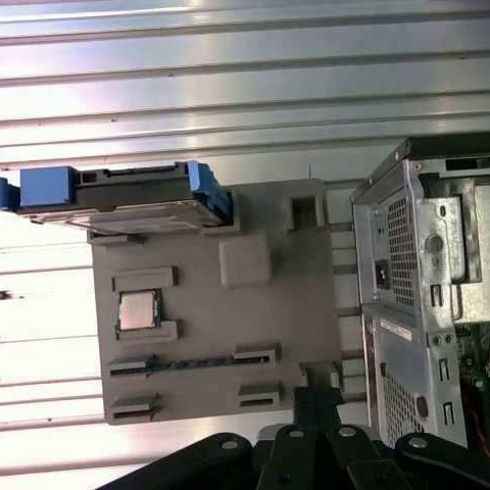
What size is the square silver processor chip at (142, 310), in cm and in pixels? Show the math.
True size ≈ 3.4 cm
Edges: (118, 310), (156, 310)
Size in the image = 156 - 118 = 38 px
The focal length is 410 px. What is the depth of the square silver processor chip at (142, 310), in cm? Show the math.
Depth = focal length · true size / size in the image = 410 · 3.4 / 38 = 36.7 cm
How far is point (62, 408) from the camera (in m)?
0.369
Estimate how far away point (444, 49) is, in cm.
39.0
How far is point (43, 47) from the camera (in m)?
0.382
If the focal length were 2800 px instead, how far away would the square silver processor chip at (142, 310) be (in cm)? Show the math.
Depth = focal length · true size / size in the image = 2800 · 3.4 / 38 = 250.5 cm
